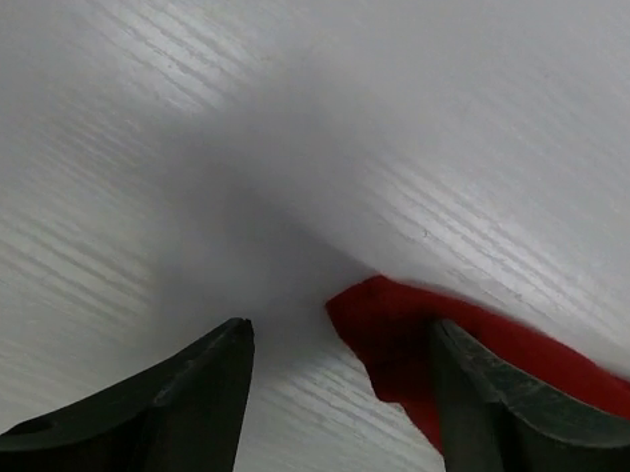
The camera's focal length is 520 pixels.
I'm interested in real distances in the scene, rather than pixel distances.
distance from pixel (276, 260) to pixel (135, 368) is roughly 2.0 in
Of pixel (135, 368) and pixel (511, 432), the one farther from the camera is pixel (135, 368).
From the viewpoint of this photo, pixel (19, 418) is 5.8 in away.
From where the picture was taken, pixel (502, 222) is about 6.0 in away.
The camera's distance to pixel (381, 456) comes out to 6.4 in.
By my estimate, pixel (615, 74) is 5.8 in from the camera.
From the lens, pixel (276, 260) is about 5.8 in away.
